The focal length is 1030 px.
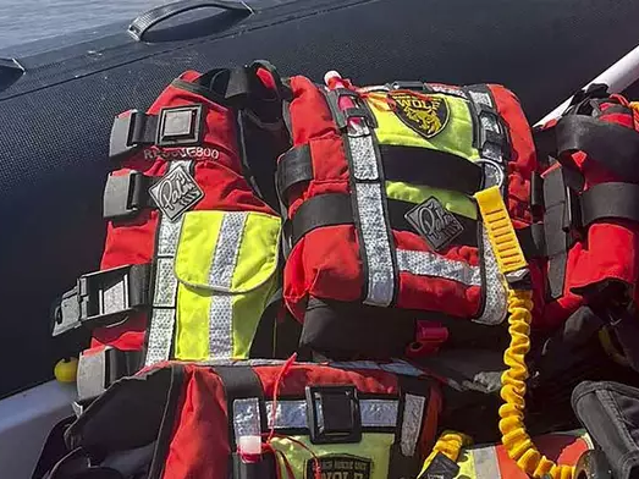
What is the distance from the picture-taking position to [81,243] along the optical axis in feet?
3.75

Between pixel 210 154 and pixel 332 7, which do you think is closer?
pixel 210 154

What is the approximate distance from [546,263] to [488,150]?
0.13 meters

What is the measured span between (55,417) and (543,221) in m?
0.56

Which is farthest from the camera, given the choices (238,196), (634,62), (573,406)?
(634,62)

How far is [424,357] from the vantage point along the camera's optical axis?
1.01m

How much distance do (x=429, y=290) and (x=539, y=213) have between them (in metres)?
0.18

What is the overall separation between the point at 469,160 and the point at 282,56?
1.19 ft

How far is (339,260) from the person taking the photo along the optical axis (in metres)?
0.94

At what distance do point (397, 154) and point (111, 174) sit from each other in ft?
1.05

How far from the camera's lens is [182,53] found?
132 centimetres

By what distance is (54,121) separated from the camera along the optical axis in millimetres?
1180

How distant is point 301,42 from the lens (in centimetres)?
135

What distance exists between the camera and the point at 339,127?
3.45 ft

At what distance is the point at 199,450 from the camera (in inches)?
34.5

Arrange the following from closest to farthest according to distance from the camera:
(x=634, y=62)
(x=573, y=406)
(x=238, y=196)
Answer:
(x=573, y=406), (x=238, y=196), (x=634, y=62)

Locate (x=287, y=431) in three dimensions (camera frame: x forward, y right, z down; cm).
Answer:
(93, -3, 17)

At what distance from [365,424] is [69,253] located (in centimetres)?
40

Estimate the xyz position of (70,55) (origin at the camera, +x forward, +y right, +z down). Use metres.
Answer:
(1.31, -0.32, -0.23)

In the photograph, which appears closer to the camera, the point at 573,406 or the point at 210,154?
the point at 573,406

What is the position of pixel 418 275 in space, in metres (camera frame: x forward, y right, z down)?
(0.96, 0.09, 0.03)

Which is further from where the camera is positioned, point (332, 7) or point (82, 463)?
point (332, 7)

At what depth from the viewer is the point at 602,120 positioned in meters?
1.05
